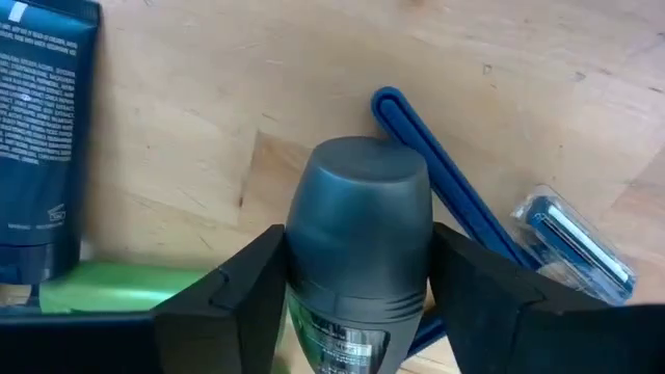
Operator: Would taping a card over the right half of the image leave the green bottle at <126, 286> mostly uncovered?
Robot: Yes.
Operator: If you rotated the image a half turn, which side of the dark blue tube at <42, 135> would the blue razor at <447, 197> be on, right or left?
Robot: Left.
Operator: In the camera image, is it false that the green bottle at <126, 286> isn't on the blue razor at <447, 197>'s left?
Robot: Yes.
